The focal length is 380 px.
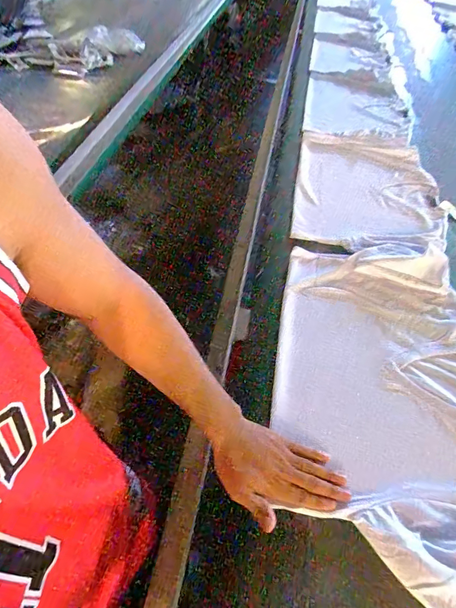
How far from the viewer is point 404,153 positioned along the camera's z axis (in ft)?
3.671

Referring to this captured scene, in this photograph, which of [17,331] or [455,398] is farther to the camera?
[455,398]

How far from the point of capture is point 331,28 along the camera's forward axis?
6.547 ft

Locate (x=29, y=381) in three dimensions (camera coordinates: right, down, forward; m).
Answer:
(-0.130, 0.051, 0.258)

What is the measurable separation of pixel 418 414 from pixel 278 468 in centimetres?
25.5

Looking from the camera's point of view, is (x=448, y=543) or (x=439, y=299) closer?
(x=448, y=543)

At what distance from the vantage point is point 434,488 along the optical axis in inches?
20.53

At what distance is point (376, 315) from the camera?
0.729 metres

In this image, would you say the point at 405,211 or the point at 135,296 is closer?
the point at 135,296

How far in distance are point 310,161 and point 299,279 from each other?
465 mm

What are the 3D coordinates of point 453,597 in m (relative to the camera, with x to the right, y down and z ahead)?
(0.257, 0.333, 0.422)

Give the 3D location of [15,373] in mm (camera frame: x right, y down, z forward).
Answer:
(-131, 43, 245)

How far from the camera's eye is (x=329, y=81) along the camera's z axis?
150.1cm

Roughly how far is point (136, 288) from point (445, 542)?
19.56 inches

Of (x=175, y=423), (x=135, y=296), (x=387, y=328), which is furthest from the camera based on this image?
(x=387, y=328)

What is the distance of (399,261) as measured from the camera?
79.6 centimetres

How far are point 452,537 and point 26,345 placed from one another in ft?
1.775

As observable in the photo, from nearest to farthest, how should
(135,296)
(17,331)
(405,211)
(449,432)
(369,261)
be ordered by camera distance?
1. (17,331)
2. (135,296)
3. (449,432)
4. (369,261)
5. (405,211)

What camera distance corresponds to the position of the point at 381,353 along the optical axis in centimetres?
67.1

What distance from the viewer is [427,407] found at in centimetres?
60.5

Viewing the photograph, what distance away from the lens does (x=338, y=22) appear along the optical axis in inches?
77.73

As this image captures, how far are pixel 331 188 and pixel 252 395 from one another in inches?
24.08

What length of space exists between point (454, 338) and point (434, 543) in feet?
1.162
